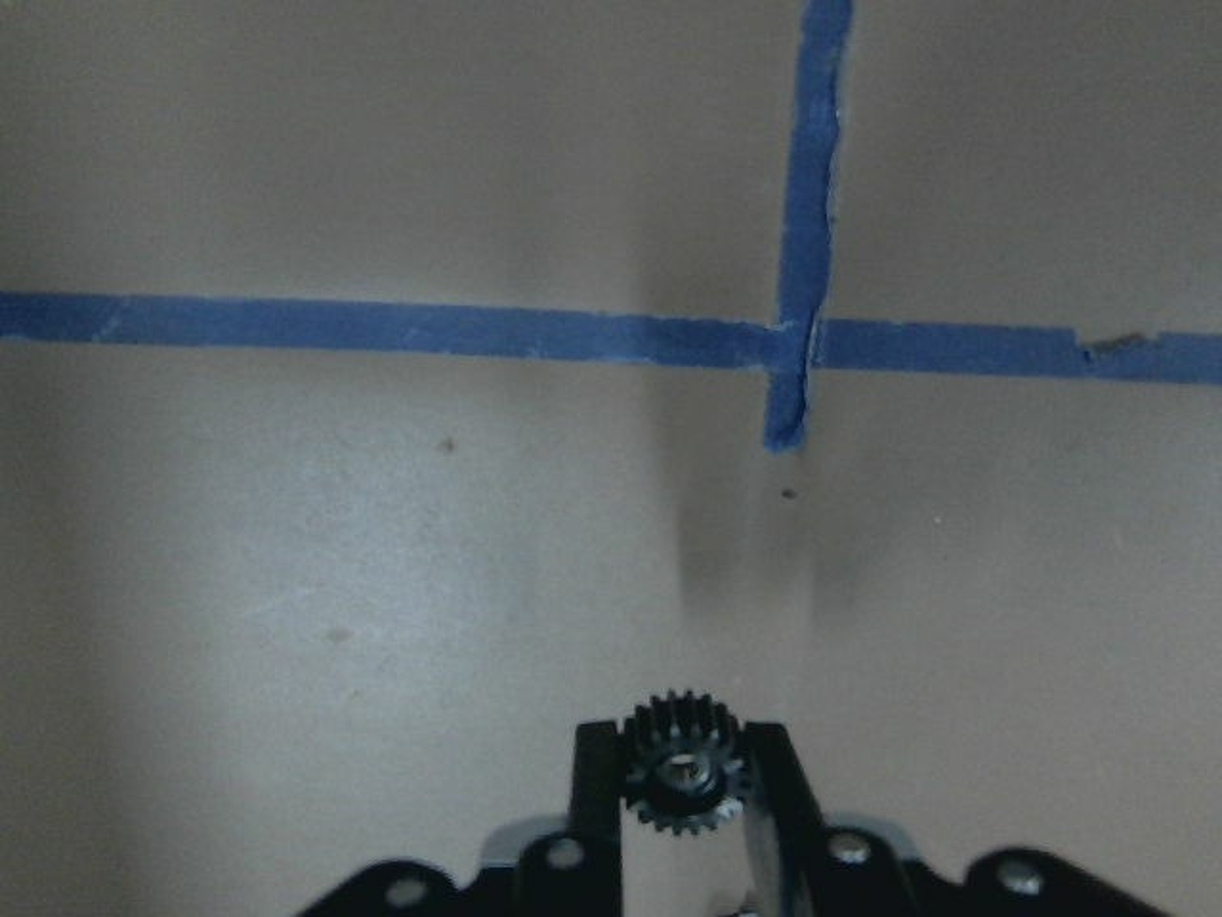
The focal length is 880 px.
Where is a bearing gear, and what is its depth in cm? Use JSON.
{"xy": [690, 782], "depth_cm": 14.6}
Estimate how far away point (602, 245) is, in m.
0.174
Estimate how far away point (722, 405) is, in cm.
18.1
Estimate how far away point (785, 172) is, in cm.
16.9
